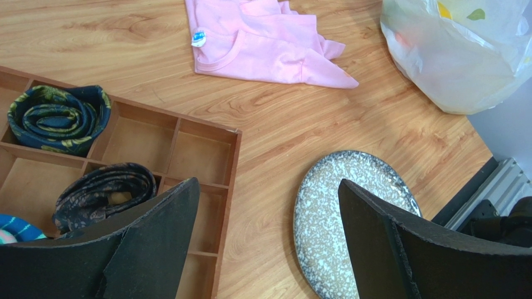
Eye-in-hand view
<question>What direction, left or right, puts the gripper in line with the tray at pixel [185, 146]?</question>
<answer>Left</answer>
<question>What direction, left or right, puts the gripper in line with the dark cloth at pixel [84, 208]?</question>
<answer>Left</answer>
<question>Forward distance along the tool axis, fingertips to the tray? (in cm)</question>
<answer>17.9 cm</answer>
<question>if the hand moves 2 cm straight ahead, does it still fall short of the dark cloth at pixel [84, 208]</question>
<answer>Yes</answer>
